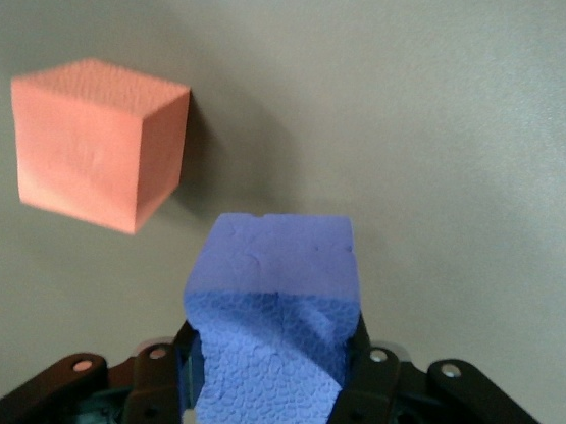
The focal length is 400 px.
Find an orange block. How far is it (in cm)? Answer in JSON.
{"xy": [96, 145], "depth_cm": 17.7}
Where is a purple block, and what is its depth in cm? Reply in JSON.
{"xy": [271, 321], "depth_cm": 12.3}
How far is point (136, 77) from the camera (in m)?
0.210
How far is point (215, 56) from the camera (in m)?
0.211
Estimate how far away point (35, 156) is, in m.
0.183
